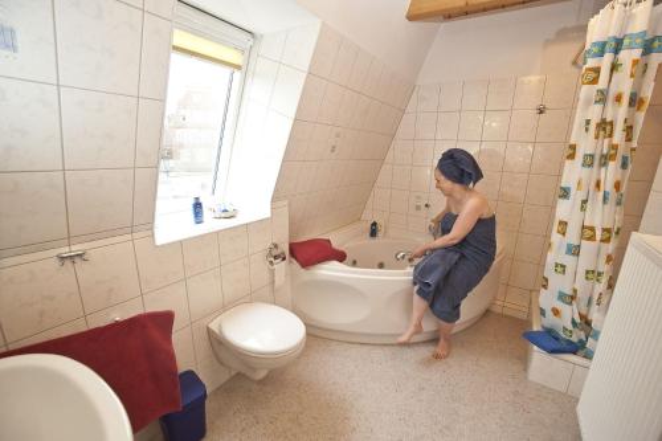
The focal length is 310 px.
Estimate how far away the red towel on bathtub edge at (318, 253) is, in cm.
212.1
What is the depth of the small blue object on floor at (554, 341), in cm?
175.7
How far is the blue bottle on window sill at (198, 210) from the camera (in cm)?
169.5
